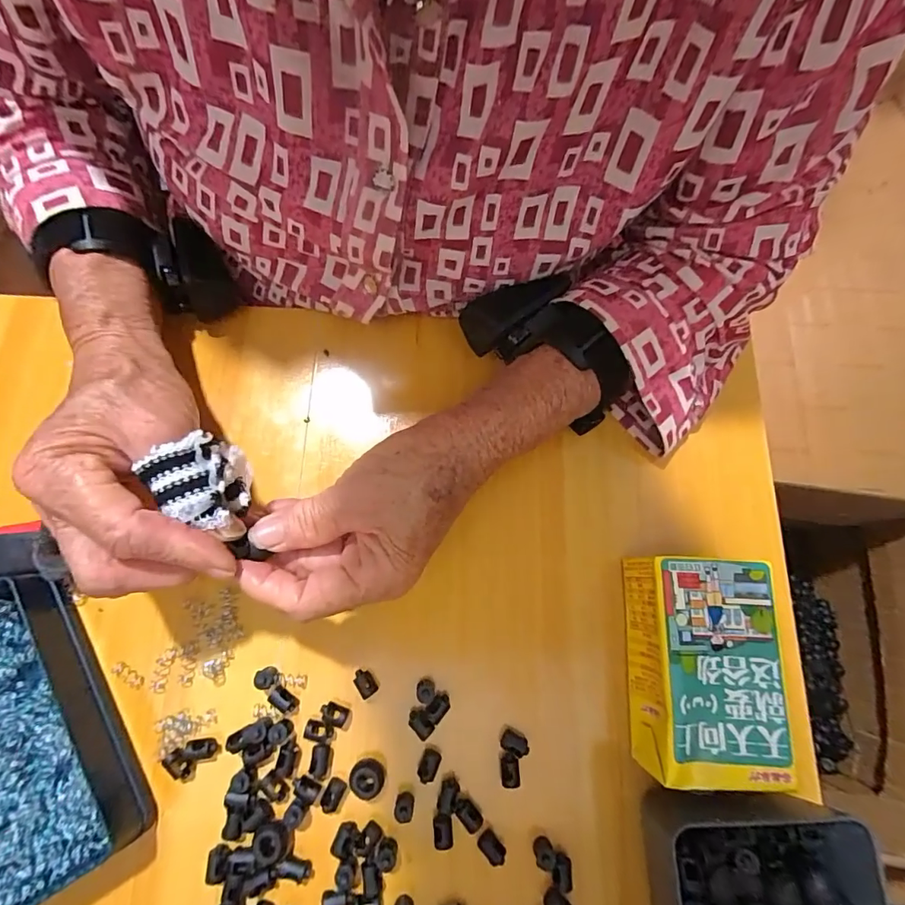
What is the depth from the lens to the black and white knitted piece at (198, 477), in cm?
21.7
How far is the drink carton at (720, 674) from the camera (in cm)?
24.8
